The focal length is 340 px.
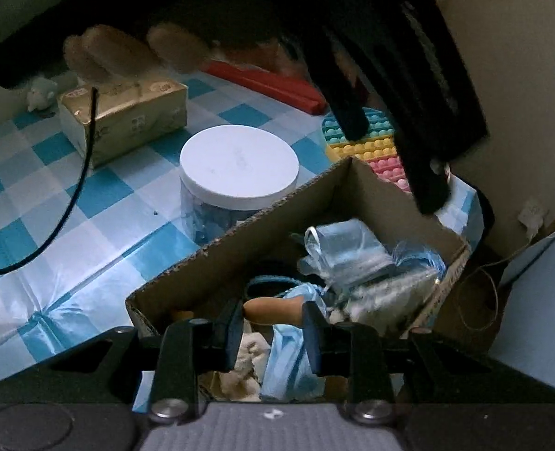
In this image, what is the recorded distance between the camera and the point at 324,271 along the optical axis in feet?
0.83

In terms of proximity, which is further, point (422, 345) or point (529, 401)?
point (422, 345)

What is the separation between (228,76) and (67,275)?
16.02 inches

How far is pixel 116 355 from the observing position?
2.89 inches

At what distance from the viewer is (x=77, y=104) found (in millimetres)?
314

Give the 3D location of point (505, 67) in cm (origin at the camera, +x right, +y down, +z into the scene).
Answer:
(69.9, -48.6, 81.1)

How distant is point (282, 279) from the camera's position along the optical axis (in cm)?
27.1

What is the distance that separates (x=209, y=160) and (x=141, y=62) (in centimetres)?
16.0

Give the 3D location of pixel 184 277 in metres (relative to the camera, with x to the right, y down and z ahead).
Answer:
(-0.060, 0.033, 0.215)

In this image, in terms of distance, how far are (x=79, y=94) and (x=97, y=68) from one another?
0.932 ft

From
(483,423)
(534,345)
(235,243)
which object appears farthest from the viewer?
(534,345)

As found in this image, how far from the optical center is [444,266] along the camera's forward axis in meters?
0.27

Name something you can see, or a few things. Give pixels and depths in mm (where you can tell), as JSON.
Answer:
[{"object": "red bar", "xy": [271, 84], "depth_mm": 509}, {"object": "round rainbow bubble mat", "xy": [359, 147]}, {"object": "golden tissue box", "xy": [123, 119], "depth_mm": 327}, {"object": "cardboard box", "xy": [239, 244], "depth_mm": 244}, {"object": "blue-checked table", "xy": [30, 198], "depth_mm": 293}, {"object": "white-lidded jar", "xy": [239, 170], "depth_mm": 267}]

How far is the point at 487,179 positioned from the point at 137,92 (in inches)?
43.99

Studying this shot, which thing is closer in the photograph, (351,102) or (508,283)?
(351,102)

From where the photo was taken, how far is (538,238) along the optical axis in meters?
0.91

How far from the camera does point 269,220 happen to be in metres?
0.26

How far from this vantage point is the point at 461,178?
1.09 m
